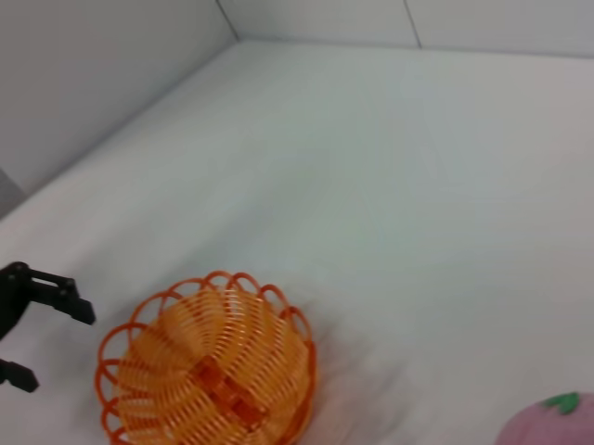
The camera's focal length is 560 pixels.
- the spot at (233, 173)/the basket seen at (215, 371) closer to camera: The basket seen at (215, 371)
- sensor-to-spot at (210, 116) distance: 0.705 m
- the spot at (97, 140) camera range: 0.827 m
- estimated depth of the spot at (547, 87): 0.442 m
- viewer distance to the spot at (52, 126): 0.789 m
